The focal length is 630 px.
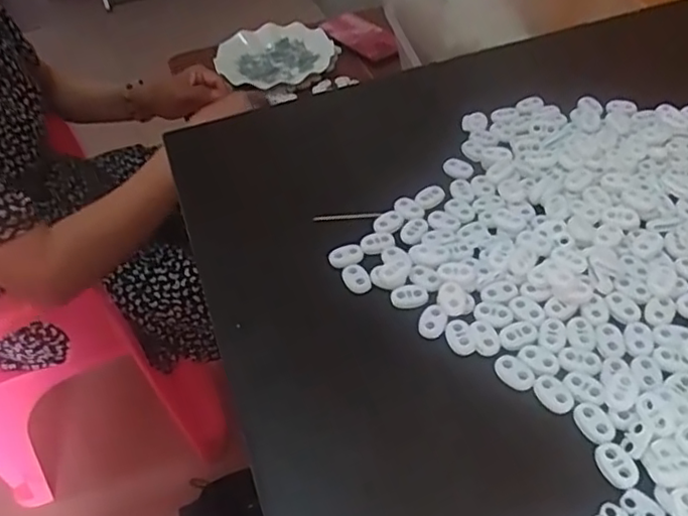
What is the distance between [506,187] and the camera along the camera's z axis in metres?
0.441

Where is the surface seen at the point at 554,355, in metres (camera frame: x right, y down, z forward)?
(0.116, 0.053, 0.349)

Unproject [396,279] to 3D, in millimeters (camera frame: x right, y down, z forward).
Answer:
(32, 13, 390)

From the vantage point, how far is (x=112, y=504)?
3.529 feet

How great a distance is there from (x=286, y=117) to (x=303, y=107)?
0.060 ft

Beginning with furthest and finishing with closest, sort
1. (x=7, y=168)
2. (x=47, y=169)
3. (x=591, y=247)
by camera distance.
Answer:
1. (x=47, y=169)
2. (x=7, y=168)
3. (x=591, y=247)

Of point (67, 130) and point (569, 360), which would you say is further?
point (67, 130)

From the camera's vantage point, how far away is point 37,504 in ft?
3.647

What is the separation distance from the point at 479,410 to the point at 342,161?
286 mm

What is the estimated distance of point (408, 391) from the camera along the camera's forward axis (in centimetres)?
45.5

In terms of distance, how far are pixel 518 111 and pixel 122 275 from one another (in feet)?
1.940

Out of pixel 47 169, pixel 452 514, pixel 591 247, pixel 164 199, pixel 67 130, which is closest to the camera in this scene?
pixel 591 247

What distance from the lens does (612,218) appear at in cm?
40.8

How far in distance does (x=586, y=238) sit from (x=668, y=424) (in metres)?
0.130

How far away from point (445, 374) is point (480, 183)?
0.137 m

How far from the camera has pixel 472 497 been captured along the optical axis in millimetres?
481

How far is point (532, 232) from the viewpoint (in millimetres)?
408

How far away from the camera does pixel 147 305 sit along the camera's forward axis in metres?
0.872

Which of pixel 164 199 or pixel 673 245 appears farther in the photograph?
pixel 164 199

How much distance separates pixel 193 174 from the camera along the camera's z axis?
59.8cm

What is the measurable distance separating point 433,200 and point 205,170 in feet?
0.819

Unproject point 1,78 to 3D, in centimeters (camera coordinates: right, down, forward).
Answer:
(-44.6, -23.4, 82.6)
